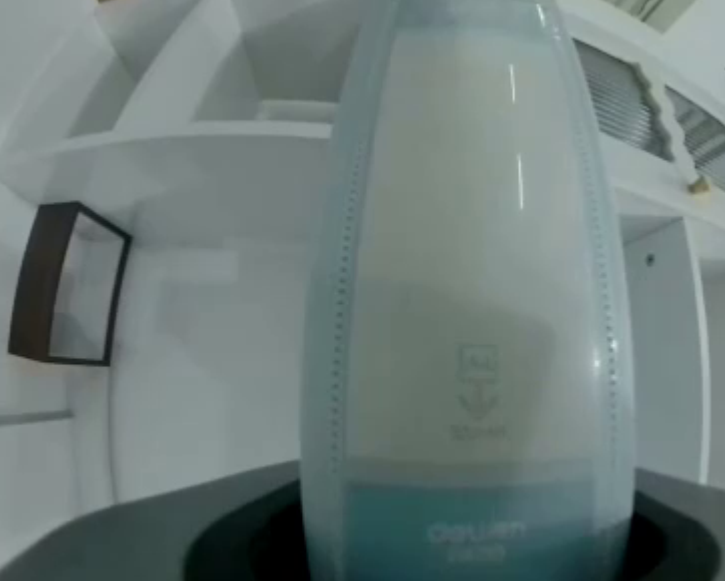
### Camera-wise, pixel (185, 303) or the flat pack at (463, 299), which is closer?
The flat pack at (463, 299), by the look of it.

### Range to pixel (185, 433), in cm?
About 40.4 cm.

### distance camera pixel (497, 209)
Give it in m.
Close to 0.065 m.

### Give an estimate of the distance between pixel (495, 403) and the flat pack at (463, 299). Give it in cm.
Approximately 2.3 cm.

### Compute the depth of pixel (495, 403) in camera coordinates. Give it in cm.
Estimated at 5.4 cm.

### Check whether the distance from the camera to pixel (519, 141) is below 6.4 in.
Yes

